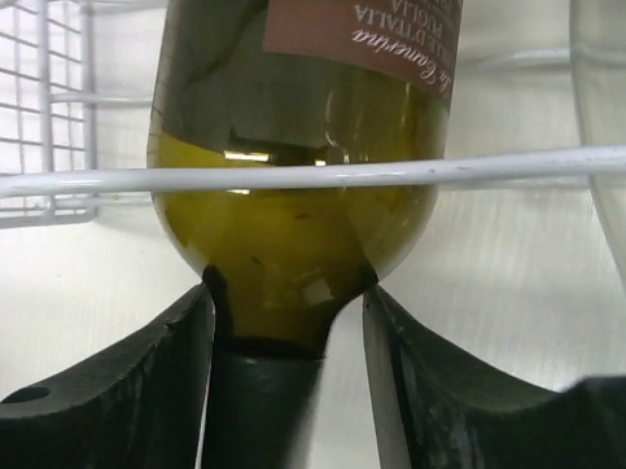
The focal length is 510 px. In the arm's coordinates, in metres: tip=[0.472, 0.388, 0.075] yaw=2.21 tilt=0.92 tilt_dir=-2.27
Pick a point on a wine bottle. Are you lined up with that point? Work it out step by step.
Wine bottle: pixel (320, 77)
Spot straight below the gripper: (287, 296)
Error right in the image ≈ 0.021 m
Error up in the image ≈ 0.050 m
Image right, in the arm's axes = (cos(yaw), sin(yaw)) = (cos(2.21), sin(2.21)) = (-0.597, 0.803)
Image up, in the arm's axes = (-sin(yaw), cos(yaw)) = (-0.803, -0.597)
Move = error right × image right + error up × image up = 0.021 × (-0.597, 0.803) + 0.050 × (-0.803, -0.597) = (-0.053, -0.013) m
New position = tip + move = (0.472, 0.388) + (-0.053, -0.013) = (0.419, 0.375) m
Distance to move = √((-0.053)² + (-0.013)²) = 0.055 m
Lined up (within 0.02 m)? 0.055 ≥ 0.02, so no
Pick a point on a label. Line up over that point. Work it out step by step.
Label: pixel (395, 26)
Spot straight below the gripper: (287, 296)
Error right in the image ≈ 0.036 m
Error up in the image ≈ 0.062 m
Image right, in the arm's axes = (cos(yaw), sin(yaw)) = (cos(2.21), sin(2.21)) = (-0.597, 0.803)
Image up, in the arm's axes = (-sin(yaw), cos(yaw)) = (-0.803, -0.597)
Move = error right × image right + error up × image up = 0.036 × (-0.597, 0.803) + 0.062 × (-0.803, -0.597) = (-0.071, -0.008) m
New position = tip + move = (0.472, 0.388) + (-0.071, -0.008) = (0.401, 0.380) m
Distance to move = √((-0.071)² + (-0.008)²) = 0.071 m
Already lined up (within 0.02 m)? 0.071 ≥ 0.02, so no
